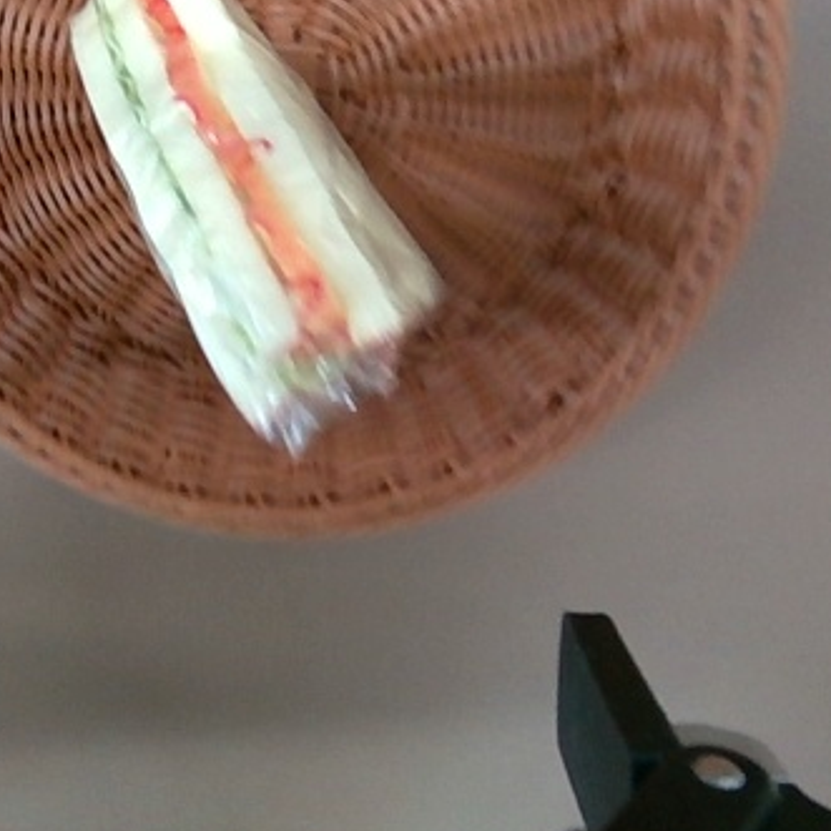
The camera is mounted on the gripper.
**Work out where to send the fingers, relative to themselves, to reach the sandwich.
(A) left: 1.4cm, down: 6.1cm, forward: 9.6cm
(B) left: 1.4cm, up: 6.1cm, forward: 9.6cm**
B

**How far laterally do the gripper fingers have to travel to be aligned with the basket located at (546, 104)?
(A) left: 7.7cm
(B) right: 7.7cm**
B

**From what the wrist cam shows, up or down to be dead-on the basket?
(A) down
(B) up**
B

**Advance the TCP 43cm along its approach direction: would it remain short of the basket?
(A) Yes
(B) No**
B

